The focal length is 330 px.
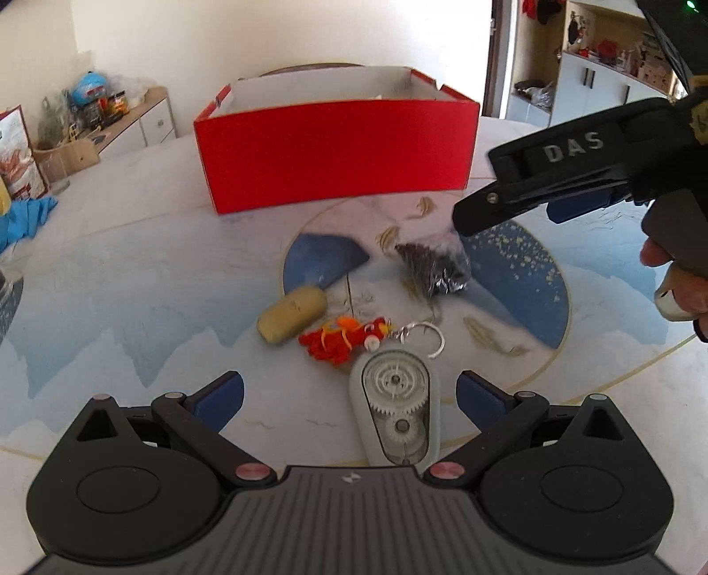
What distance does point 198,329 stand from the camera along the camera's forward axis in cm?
22.9

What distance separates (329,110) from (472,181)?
0.669 feet

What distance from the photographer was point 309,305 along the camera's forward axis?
223 millimetres

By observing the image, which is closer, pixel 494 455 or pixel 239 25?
pixel 494 455

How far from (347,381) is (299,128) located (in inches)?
8.78

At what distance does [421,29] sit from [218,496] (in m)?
1.422

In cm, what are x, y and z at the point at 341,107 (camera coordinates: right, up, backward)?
(-0.6, 16.8, -26.3)

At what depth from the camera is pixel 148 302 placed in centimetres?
24.9

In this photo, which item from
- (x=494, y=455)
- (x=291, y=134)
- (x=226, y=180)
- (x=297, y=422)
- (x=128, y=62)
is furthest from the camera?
(x=128, y=62)

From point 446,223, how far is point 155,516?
0.319 metres

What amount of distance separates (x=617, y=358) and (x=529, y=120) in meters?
2.999

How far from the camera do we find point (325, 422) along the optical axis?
180 millimetres

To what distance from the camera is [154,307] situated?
9.63 inches

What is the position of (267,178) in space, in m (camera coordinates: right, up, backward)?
(-0.081, 0.117, -0.310)

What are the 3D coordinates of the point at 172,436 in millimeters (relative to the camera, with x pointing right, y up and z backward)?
(-47, -37, -73)

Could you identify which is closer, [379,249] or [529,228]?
[379,249]

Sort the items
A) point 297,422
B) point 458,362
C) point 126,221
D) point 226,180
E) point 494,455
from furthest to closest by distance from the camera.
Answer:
point 126,221 > point 226,180 > point 458,362 > point 297,422 > point 494,455

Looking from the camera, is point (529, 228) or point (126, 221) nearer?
point (529, 228)

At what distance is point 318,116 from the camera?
0.268 metres

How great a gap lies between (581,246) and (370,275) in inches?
9.33

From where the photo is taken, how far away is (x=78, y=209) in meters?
0.391

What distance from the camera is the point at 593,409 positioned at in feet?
0.236

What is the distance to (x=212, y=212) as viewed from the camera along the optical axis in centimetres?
34.0
